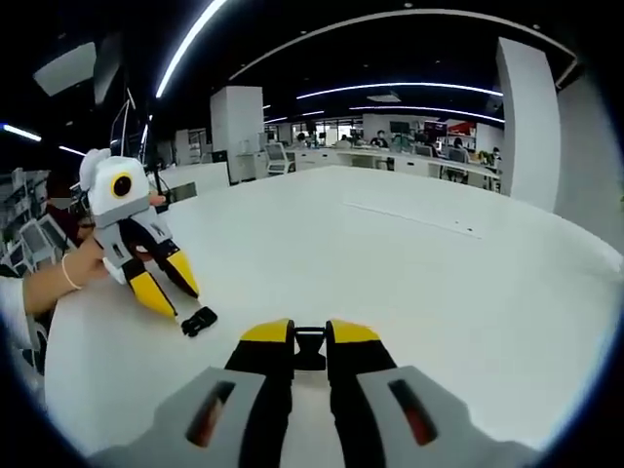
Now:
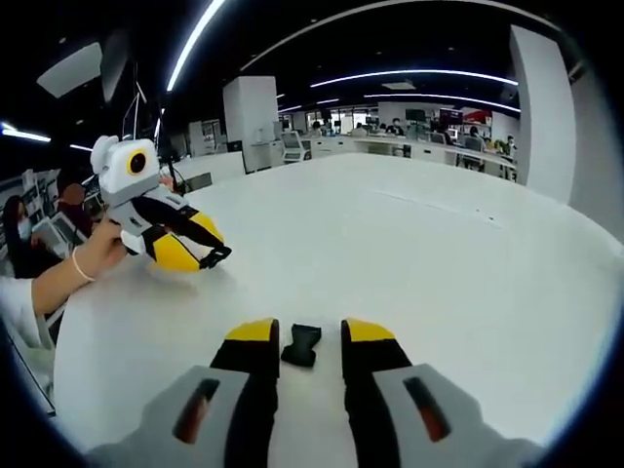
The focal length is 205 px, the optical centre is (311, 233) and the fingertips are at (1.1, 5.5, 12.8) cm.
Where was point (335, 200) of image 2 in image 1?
[317, 214]
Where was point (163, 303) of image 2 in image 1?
[148, 318]
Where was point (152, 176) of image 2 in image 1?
[137, 200]
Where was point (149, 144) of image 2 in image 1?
[135, 166]
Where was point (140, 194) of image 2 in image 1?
[126, 217]
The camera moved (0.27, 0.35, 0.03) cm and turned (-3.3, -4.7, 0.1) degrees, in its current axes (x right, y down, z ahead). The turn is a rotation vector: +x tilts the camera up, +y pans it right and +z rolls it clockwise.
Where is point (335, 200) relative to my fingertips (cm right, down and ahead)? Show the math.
Same point in image 1: (317, 214)
Lens distortion: small
Corrected for the turn = (317, 214) rotated by (3.3, 4.7, -0.1) degrees = (334, 202)
Shift in y = 202 − 200 = 2 px, too small to triangulate
Estimated depth ≈ 36.7 cm
Right of the camera = (x − centre x) × depth ÷ focal length = (335 − 311) × 36.7 ÷ 205 = 4.3 cm
Down from the camera = (y − centre y) × depth ÷ focal length = (200 − 233) × 36.7 ÷ 205 = -5.9 cm
Offset = (right, down, depth) − fingertips = (4.3, -5.9, 36.7) − (1.1, 5.5, 12.8) = (3.2, -11.4, 23.9) cm
Between the fingers? no
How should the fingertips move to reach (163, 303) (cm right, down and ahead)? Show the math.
Same point in image 1: (148, 318)
Lens distortion: too large to triangulate
Estimated depth ≈ 15.2 cm
Right of the camera ≈ -14.4 cm
Down from the camera ≈ 6.9 cm
Offset = (right, down, depth) − fingertips = (-14.4, 6.9, 15.2) − (1.1, 5.5, 12.8) = (-15.5, 1.4, 2.4) cm
Between the fingers? no
